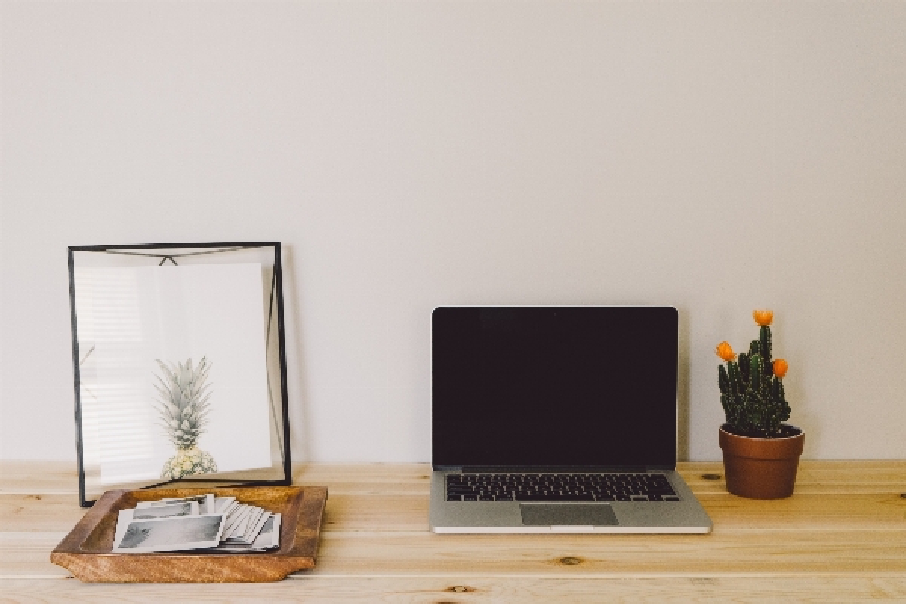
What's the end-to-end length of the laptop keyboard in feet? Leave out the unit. 0.9
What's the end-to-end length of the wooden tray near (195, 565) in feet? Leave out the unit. 1.0
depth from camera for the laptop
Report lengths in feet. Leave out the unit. 4.7
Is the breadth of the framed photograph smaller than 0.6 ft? nope
